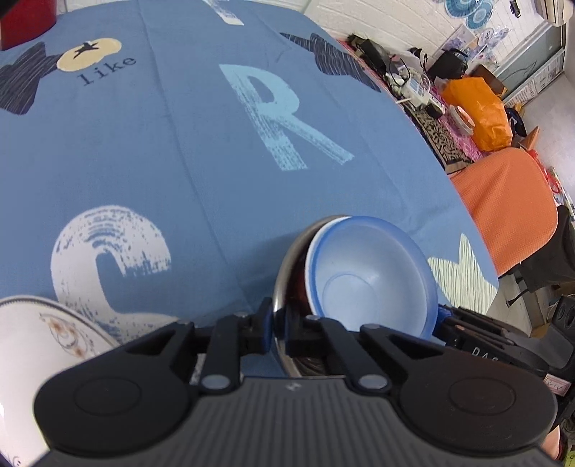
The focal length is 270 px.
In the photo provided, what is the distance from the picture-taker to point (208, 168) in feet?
0.77

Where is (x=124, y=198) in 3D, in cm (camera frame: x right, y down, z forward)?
(-14.4, -3.4, 18.9)

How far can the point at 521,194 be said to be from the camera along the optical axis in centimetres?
64.4

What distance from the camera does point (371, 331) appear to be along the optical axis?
93mm

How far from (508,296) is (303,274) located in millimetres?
2421

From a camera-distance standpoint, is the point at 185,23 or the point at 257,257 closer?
the point at 257,257

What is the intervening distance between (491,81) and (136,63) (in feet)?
6.36

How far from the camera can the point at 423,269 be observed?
0.18m

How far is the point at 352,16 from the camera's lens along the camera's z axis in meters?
0.67

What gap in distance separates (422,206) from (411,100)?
60.2cm

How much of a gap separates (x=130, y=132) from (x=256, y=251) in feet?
0.57

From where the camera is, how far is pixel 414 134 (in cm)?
46.0

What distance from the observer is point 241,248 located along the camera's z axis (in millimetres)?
219

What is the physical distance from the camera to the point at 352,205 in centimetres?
29.6

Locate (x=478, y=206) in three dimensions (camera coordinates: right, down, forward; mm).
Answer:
(604, -109, 743)

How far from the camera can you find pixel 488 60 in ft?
3.84

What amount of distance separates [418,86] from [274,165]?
0.85m

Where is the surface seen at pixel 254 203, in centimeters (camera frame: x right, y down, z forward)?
(-3.9, -3.3, 24.2)

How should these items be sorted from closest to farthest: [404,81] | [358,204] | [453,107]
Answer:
[358,204] → [404,81] → [453,107]

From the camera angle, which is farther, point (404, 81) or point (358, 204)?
point (404, 81)

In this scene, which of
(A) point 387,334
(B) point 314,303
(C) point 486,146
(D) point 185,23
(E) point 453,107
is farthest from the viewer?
(C) point 486,146

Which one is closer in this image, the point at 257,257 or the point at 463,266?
the point at 257,257

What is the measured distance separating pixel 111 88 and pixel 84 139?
0.09m
